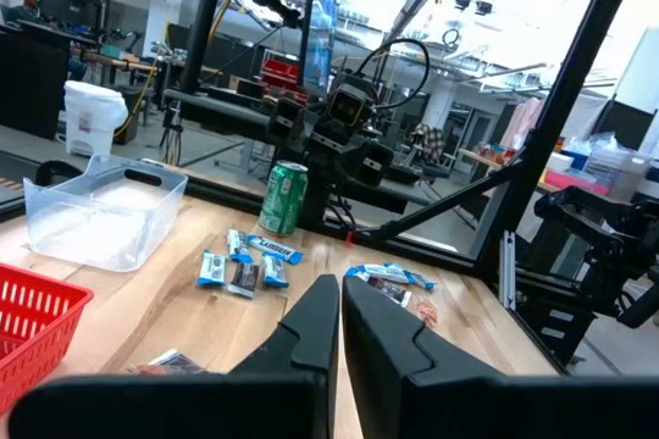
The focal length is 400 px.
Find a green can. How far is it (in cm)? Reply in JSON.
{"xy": [286, 188], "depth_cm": 65.3}
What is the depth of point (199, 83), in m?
1.12
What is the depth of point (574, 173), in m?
2.25
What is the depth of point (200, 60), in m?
1.10
